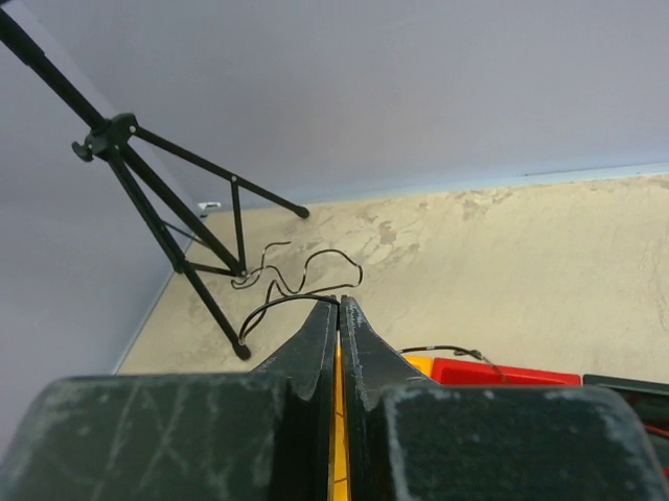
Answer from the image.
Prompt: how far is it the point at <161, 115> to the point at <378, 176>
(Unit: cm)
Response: About 38.6 centimetres.

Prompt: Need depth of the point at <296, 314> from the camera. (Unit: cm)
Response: About 58.1 centimetres.

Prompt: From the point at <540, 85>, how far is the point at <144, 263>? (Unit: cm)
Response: About 70.6 centimetres.

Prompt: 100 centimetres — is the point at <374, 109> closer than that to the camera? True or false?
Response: True.

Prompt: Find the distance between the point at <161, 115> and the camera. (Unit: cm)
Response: About 69.8 centimetres.

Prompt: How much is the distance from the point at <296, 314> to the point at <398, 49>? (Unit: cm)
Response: About 37.2 centimetres.

